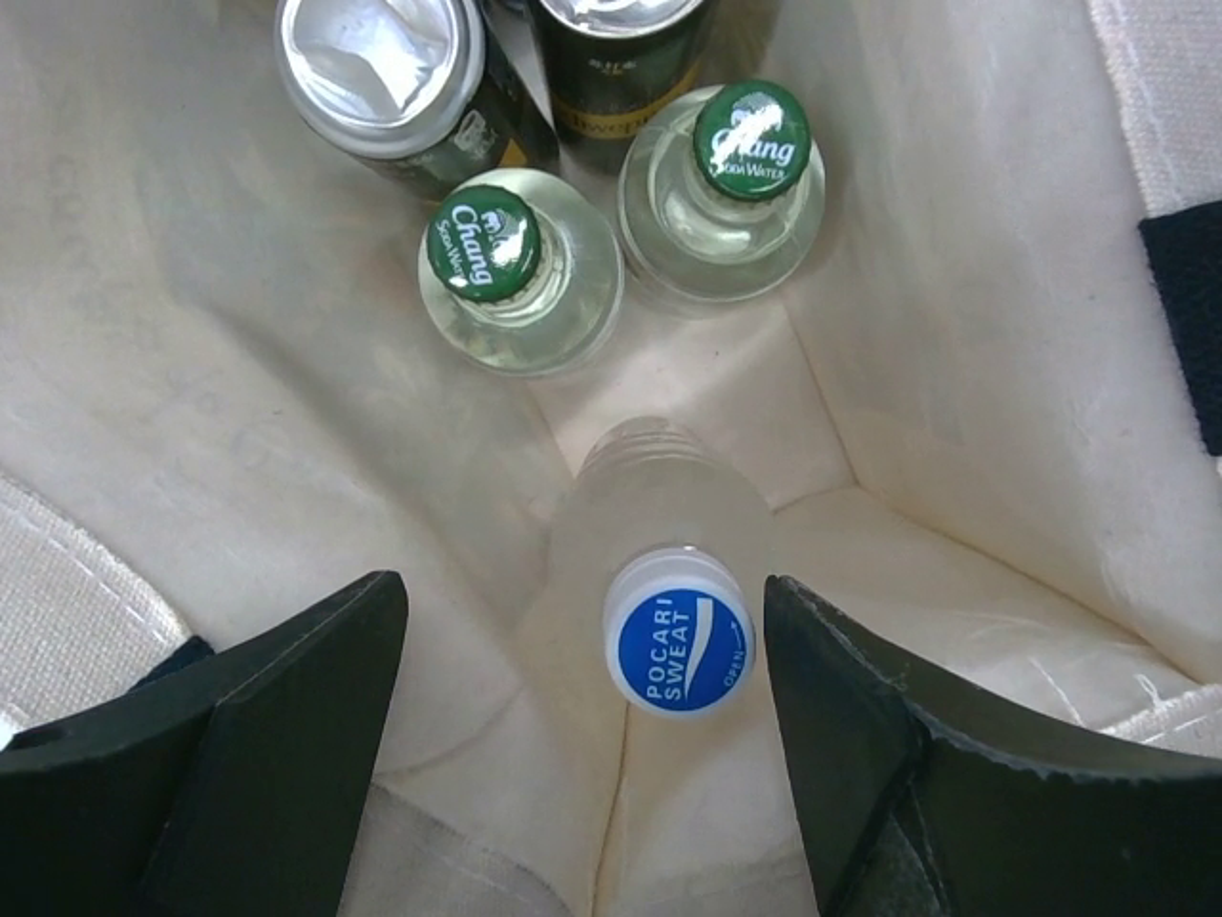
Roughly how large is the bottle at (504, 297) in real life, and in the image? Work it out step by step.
Actual size ≈ 5.8 cm
Opposite edges: (463, 353), (579, 197)
Size in the image = √((579 − 463)² + (353 − 197)²) = 194 px
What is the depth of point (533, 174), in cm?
22.1
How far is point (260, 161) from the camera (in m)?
0.204
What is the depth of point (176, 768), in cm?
7.2
